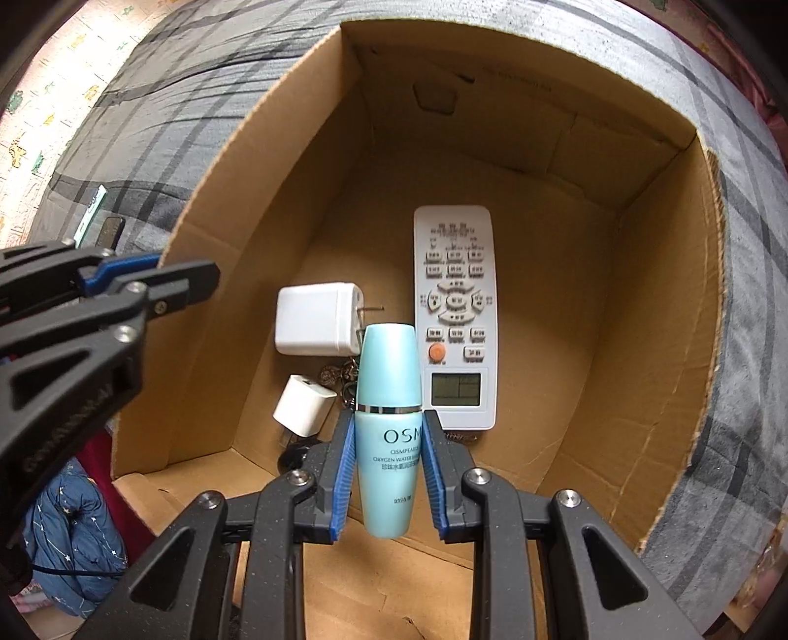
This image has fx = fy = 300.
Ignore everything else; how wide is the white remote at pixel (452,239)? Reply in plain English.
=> roughly 4.5cm
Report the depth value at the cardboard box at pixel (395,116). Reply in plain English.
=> 18.0cm, roughly.
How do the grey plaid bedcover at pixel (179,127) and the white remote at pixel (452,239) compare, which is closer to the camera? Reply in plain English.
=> The closer one is the white remote.
